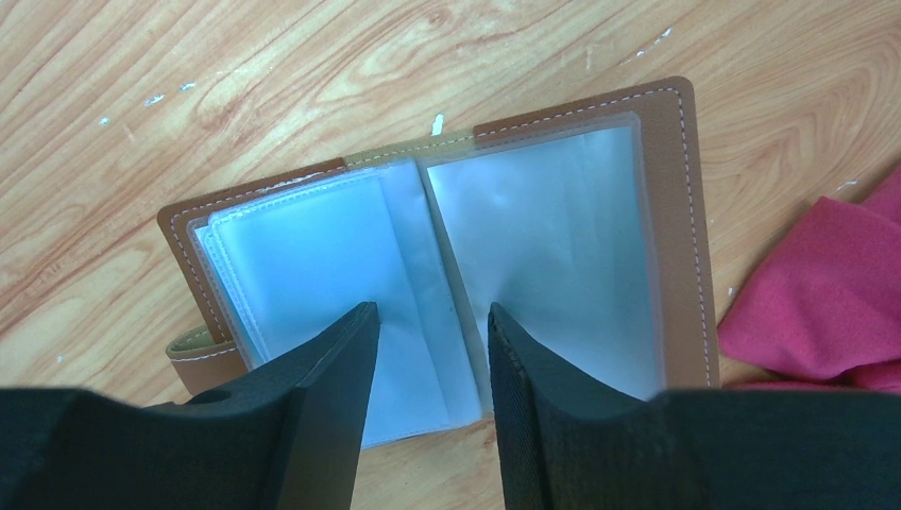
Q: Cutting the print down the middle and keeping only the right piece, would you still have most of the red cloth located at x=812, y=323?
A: Yes.
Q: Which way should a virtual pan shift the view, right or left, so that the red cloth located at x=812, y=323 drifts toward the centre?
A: Right.
